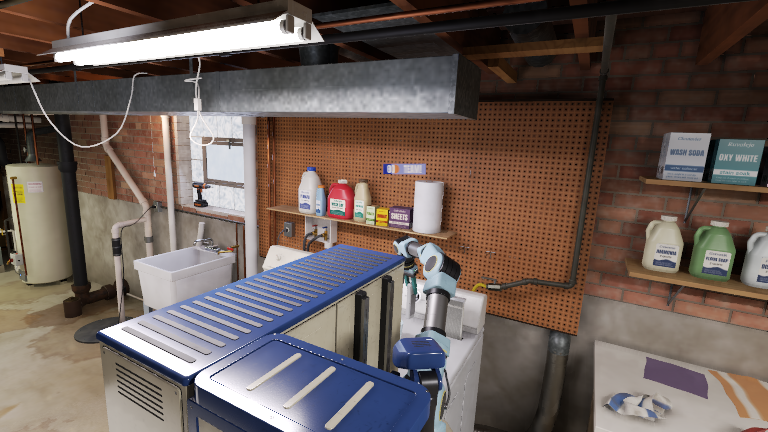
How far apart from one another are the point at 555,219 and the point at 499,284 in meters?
0.434

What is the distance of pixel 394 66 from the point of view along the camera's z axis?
4.633 ft

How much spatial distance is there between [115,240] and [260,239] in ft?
5.145

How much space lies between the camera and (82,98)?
8.274 feet

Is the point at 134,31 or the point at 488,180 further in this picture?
the point at 488,180

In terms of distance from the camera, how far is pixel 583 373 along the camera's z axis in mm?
2013

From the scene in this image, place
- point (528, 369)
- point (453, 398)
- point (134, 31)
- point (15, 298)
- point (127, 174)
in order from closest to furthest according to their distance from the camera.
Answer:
1. point (134, 31)
2. point (453, 398)
3. point (528, 369)
4. point (127, 174)
5. point (15, 298)

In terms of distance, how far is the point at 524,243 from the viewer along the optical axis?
196.5cm

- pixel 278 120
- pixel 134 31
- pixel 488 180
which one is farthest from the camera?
pixel 278 120

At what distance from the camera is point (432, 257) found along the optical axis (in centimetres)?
123.7

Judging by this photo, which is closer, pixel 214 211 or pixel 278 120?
pixel 278 120

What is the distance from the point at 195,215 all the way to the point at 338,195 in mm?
1814

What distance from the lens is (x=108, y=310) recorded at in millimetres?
3855

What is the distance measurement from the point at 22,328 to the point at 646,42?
202.23 inches

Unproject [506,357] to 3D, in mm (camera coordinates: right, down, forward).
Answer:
(718, 830, 2205)

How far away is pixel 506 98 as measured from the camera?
200.2cm

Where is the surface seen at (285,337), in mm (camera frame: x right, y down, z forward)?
(-179, 221, 684)

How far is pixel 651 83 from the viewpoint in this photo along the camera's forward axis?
66.82 inches

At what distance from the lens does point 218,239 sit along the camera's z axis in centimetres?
331.2

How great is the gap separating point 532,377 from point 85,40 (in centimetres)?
259.4

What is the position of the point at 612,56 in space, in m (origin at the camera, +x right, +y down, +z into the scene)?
(1.064, -0.743, 1.751)

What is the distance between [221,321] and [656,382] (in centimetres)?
180.3

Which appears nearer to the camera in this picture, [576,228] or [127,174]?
[576,228]
